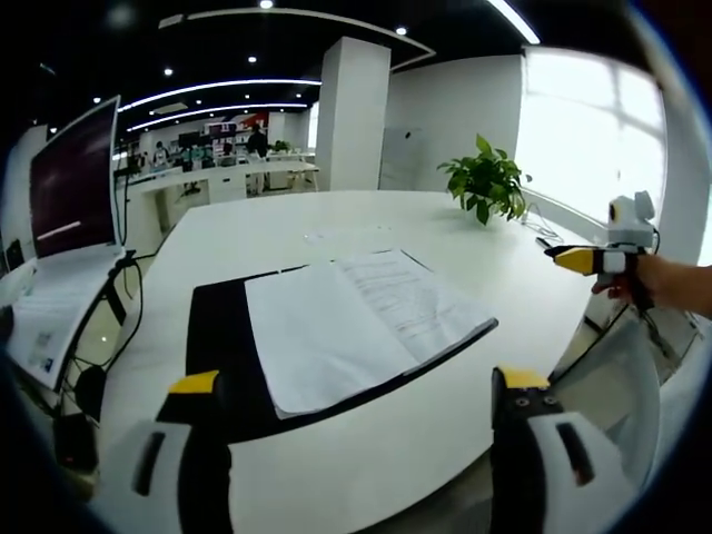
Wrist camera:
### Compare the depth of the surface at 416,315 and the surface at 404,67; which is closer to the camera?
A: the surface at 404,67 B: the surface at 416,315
B

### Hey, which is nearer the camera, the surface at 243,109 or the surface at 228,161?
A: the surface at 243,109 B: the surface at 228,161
B

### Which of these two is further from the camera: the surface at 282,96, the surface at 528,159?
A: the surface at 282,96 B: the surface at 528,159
A

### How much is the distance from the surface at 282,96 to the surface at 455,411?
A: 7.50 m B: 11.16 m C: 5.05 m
A

